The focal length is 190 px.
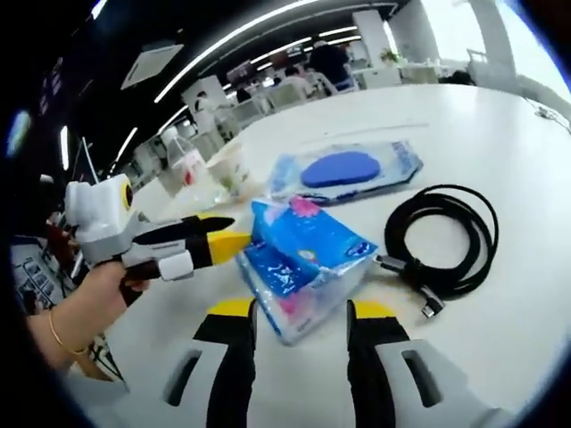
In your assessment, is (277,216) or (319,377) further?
(277,216)

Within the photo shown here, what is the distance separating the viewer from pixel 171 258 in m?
0.128

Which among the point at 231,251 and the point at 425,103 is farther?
the point at 425,103

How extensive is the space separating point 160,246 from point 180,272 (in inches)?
1.25

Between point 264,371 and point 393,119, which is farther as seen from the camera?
point 393,119

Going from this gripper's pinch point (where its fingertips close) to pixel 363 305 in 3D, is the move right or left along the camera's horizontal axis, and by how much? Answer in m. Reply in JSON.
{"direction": "right", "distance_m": 0.025}

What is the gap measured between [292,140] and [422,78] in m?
3.502

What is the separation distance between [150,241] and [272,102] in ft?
8.821

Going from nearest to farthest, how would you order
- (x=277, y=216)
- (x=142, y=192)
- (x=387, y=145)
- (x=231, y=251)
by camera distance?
1. (x=231, y=251)
2. (x=277, y=216)
3. (x=387, y=145)
4. (x=142, y=192)

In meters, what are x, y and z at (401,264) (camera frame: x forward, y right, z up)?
(0.117, 0.074, -0.034)

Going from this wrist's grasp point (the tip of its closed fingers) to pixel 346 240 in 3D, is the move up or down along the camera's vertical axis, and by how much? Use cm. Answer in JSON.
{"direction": "up", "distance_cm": 3.4}

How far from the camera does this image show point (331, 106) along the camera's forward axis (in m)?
0.608

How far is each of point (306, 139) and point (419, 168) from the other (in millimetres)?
295

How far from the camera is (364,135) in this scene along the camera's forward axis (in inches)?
12.78

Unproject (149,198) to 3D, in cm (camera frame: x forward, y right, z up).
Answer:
(146.8, -149.4, 18.4)

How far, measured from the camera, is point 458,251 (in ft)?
0.378

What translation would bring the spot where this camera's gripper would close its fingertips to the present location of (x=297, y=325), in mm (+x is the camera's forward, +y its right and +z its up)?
(3, -11, -31)

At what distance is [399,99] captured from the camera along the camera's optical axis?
0.454 meters

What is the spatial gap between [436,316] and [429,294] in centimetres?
2.1

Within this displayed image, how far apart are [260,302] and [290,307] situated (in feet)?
0.106

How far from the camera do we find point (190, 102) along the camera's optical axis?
13.109ft

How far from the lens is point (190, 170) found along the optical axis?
28.7cm

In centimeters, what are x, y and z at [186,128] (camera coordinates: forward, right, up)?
(414.8, -308.6, 243.5)

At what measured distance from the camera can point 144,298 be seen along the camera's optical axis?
22.1cm

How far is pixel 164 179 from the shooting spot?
3995 mm

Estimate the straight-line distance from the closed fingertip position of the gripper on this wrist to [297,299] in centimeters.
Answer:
2.1

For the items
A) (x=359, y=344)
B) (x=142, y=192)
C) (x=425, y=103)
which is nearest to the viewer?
(x=359, y=344)
